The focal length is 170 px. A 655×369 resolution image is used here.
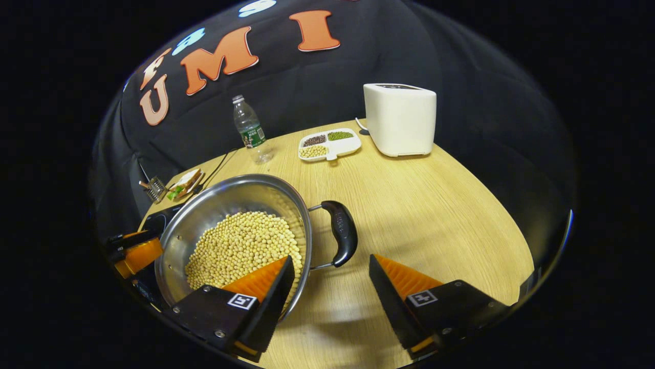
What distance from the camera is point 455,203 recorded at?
193mm

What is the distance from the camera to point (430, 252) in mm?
153

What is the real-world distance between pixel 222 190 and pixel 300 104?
495 millimetres

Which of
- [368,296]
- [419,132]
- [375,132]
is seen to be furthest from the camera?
[375,132]

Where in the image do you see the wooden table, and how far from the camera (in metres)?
(435, 214), 0.191 metres

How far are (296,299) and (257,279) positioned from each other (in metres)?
0.033

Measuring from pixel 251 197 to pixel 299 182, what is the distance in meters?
0.104

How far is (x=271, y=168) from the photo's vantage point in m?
0.384

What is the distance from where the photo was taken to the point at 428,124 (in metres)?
0.244

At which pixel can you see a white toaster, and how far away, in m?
(399,119), 0.248 m

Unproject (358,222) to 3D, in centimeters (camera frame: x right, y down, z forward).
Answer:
(4.0, 5.1, 21.5)

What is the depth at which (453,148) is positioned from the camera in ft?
1.962

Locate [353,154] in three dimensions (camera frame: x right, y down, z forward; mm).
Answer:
(57, -86, 357)

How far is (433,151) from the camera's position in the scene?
31.1cm

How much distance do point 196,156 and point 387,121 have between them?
2.816 ft

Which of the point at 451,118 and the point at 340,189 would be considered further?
the point at 451,118

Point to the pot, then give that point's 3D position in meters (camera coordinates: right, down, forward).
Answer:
[225,202], at (-0.173, 0.026, 0.239)

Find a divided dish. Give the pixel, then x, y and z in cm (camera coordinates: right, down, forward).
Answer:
[330, 143], at (0.6, -12.3, 38.4)

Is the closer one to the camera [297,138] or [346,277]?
[346,277]

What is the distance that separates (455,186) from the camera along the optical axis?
21.8cm

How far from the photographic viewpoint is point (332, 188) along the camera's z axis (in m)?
0.280
